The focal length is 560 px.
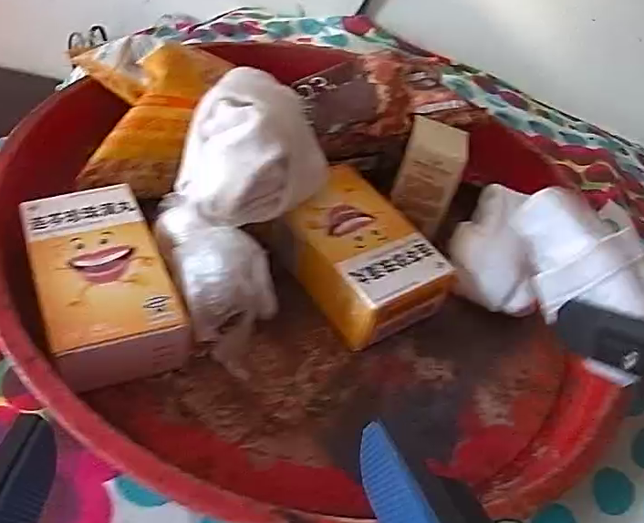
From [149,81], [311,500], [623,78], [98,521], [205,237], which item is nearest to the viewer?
[98,521]

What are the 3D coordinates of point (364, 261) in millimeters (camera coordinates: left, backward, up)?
(-18, -241, 0)

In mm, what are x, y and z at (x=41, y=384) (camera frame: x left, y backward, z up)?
(86, -155, -39)

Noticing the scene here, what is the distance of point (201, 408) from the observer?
20.6 cm

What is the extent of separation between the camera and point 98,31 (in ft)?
1.772

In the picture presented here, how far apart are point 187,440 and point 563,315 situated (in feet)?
0.476

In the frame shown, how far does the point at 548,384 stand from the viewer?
256 millimetres

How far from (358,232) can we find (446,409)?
88 mm

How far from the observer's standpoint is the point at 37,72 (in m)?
0.635

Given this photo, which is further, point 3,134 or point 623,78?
point 3,134

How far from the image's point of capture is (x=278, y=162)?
20.9cm

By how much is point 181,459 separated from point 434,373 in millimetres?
118

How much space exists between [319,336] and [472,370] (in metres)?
0.074

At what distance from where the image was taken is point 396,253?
0.249m

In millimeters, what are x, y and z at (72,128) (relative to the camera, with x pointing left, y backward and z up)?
(135, -281, 75)

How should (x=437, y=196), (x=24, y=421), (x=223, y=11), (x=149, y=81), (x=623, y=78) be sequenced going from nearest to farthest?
(x=24, y=421) → (x=149, y=81) → (x=437, y=196) → (x=623, y=78) → (x=223, y=11)

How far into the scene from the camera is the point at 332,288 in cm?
24.2

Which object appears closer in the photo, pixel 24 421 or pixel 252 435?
pixel 24 421

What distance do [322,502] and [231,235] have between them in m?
0.107

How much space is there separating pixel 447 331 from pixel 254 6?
402mm

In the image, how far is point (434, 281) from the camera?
0.796 feet

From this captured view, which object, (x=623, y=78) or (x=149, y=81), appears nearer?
(x=149, y=81)

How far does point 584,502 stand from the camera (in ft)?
0.703
